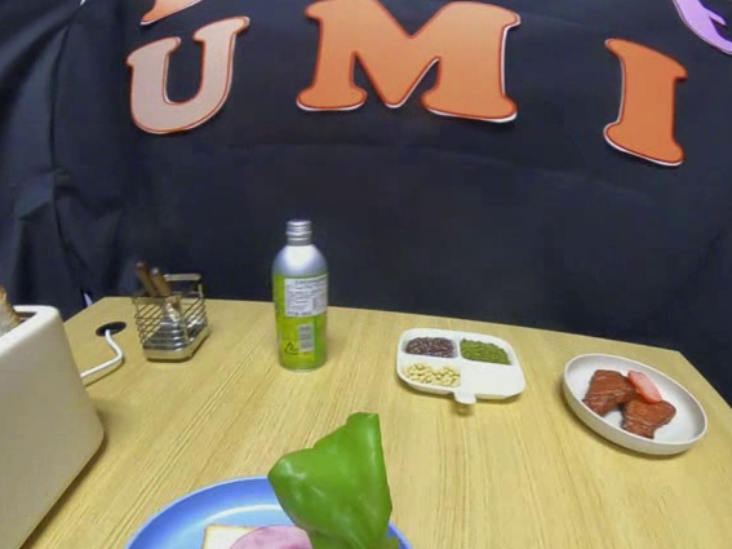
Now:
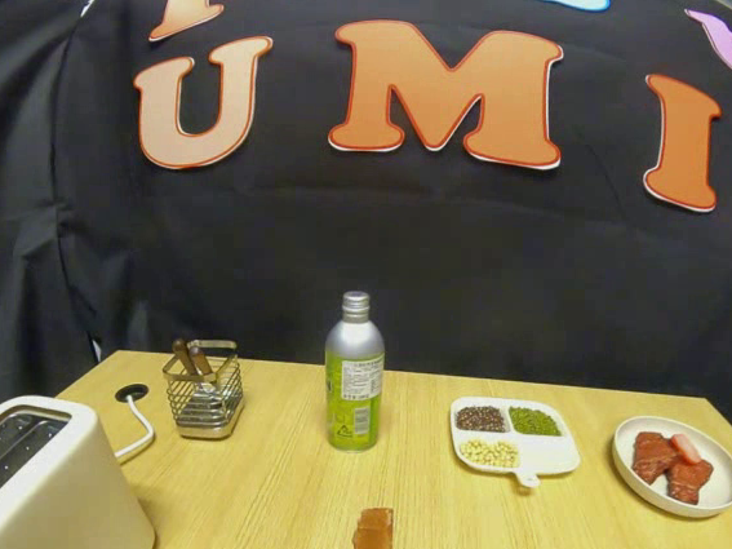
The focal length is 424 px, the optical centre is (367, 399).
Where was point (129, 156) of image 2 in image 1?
[121, 125]
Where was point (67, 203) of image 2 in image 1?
[64, 169]
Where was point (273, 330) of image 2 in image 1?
[245, 275]
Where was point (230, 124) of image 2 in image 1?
[210, 92]
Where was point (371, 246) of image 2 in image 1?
[338, 195]
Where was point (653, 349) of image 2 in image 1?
[621, 299]
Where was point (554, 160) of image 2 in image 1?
[510, 114]
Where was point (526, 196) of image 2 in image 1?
[484, 148]
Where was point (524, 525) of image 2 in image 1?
[457, 441]
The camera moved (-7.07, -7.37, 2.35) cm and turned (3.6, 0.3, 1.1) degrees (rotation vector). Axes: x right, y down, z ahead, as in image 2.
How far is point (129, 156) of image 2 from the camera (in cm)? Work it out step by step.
Match in image 1: (121, 125)
Lens distortion: too large to triangulate
Estimated depth ≈ 65.7 cm
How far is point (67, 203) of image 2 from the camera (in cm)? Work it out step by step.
Match in image 1: (64, 169)
Lens distortion: too large to triangulate
Estimated depth ≈ 70.7 cm
